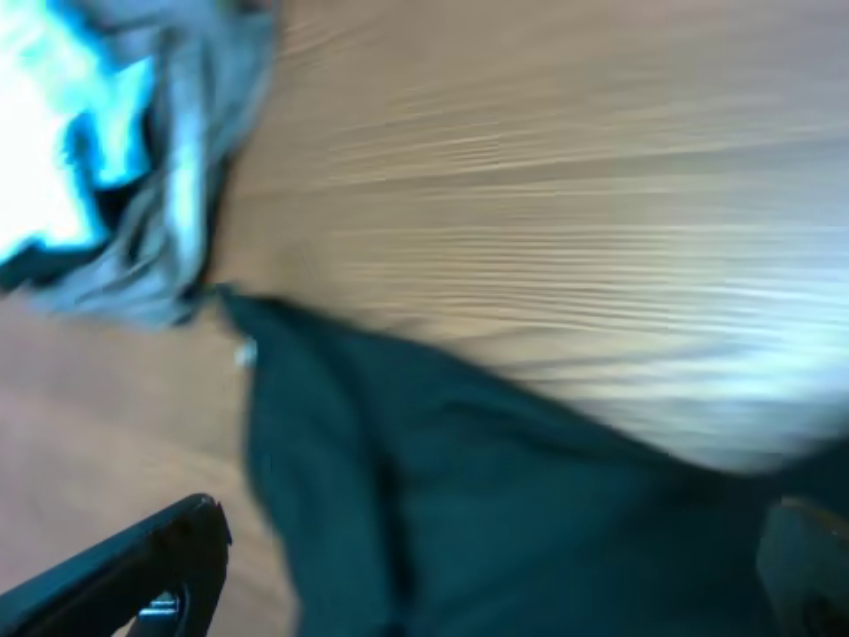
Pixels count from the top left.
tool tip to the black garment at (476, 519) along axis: 15.8 centimeters
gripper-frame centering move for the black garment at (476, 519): 1.0 centimeters to the left, then 15.1 centimeters down
